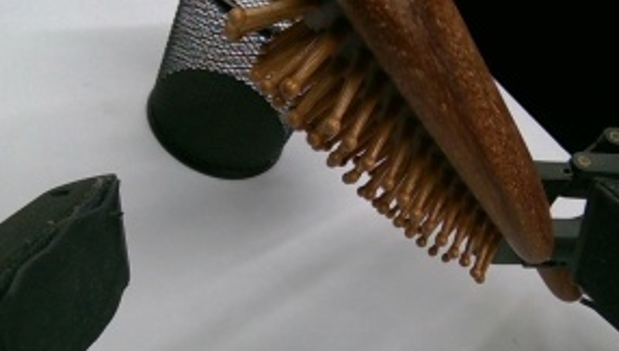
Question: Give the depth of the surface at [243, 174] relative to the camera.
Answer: 27 centimetres

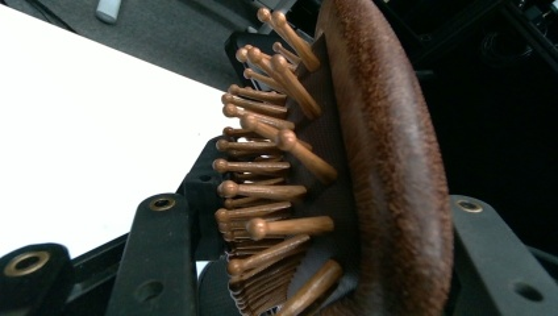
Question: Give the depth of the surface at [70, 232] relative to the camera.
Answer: 20 centimetres

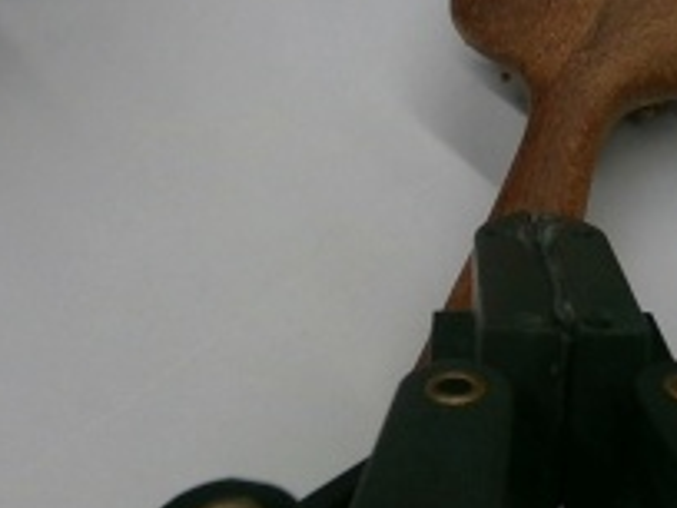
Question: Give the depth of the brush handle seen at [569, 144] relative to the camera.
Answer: 15 centimetres

